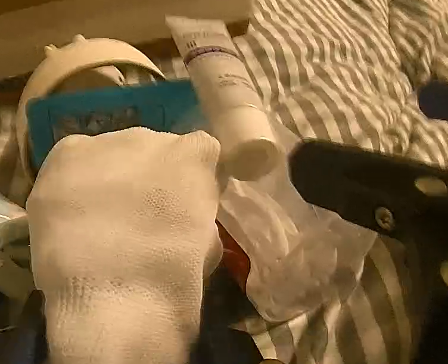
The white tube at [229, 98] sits 13.1 cm from the camera.
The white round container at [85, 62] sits 14.6 cm from the camera.
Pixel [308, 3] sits 38.3 cm from the camera.
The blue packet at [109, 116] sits 15.3 cm from the camera.
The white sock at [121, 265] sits 8.7 cm from the camera.
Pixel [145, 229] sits 9.5 cm from the camera.
